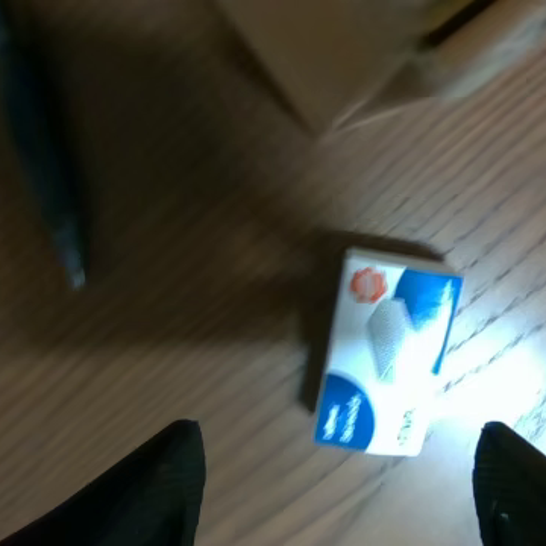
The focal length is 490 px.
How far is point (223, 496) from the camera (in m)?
0.146
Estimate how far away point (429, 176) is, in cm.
13.3
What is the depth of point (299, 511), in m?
0.149
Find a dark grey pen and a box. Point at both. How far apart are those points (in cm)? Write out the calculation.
Dark grey pen: pixel (23, 85), depth ≈ 11.3 cm
Box: pixel (398, 288), depth ≈ 12.2 cm
Offset across the image ≈ 10.0 cm
Depth offset = 12.2 - 11.3 = 0.9 cm
Distance = √(offset across the image² + depth offset²) = √(10.0² + 0.9²) = 10.0 cm
